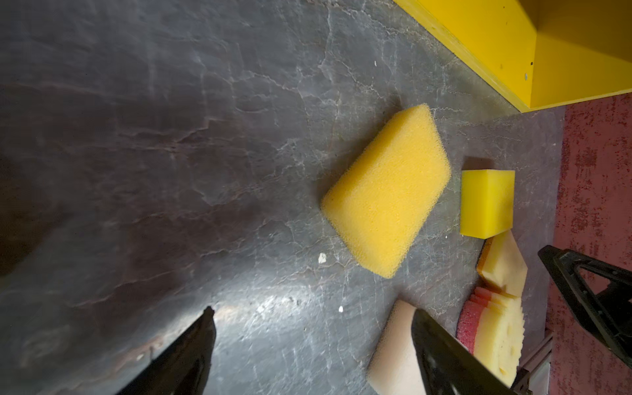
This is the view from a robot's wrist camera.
From the gripper's perspective, how far above or below its aim is the golden sponge at <386, 191>?
a) up by 2.2 centimeters
b) down by 2.2 centimeters
=> a
The golden sponge at <386, 191> is to the right of the end effector, true?
a) No
b) Yes
=> b
Compute the distance along the gripper's forward axis from the finger tips to the golden sponge at <386, 191>.
a) 7.5 centimeters
b) 5.1 centimeters
c) 16.4 centimeters
d) 11.1 centimeters
=> a
